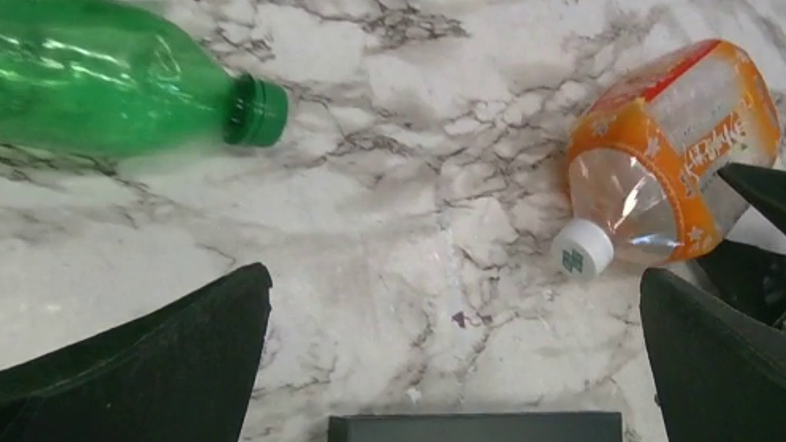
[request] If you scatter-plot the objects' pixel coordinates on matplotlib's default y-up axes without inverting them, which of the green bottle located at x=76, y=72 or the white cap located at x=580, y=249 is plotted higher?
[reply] The white cap
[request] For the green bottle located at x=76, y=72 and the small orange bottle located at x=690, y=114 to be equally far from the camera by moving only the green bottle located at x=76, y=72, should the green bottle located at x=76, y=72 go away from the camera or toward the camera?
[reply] Away from the camera
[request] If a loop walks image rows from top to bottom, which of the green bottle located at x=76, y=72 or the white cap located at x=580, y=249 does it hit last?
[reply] The white cap
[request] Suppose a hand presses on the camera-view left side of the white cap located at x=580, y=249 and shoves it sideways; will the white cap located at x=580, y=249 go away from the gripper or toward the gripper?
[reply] Away from the gripper
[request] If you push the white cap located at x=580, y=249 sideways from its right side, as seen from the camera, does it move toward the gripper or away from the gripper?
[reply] Toward the gripper
